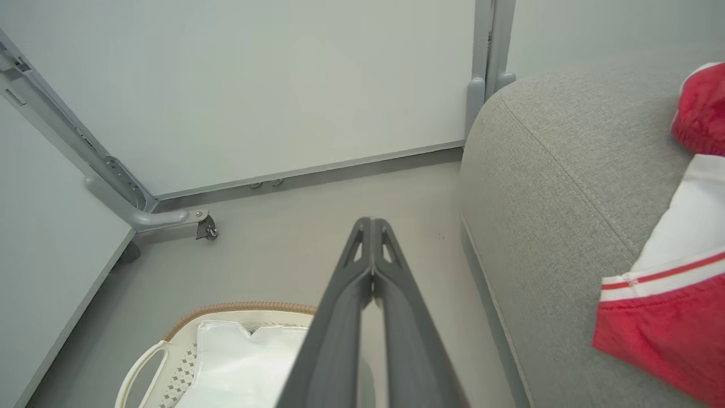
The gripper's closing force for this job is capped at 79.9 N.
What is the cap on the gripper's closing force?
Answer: The closing force is capped at 79.9 N.
Of the two, the seat seen at (x=555, y=187) and the point at (x=188, y=317), which one is farther back?
Answer: The point at (x=188, y=317)
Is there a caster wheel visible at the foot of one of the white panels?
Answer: Yes, there is
What depth does the camera see the clothing seen at (x=662, y=309) at (cm)?
Answer: 14.9 centimeters
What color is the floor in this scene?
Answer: Plain grey
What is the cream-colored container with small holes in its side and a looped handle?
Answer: Basket
